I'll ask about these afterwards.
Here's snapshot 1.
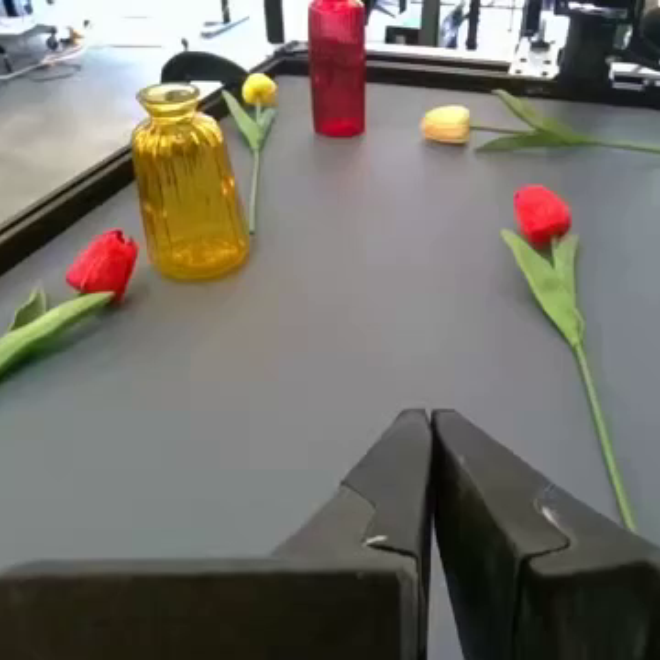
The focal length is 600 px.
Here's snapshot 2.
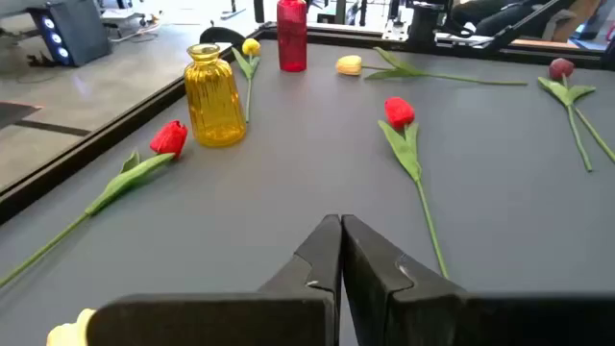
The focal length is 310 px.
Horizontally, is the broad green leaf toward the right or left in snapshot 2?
left
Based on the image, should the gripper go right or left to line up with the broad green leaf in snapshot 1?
left
